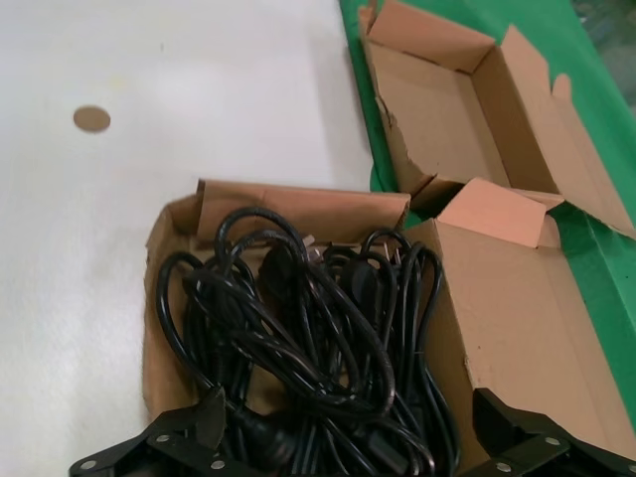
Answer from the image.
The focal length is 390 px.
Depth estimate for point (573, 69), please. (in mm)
approx. 696 mm
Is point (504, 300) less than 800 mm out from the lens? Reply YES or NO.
YES
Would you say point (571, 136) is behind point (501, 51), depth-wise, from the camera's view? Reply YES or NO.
YES
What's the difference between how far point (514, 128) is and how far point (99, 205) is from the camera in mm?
approx. 193 mm
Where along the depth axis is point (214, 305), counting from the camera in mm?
approx. 245 mm
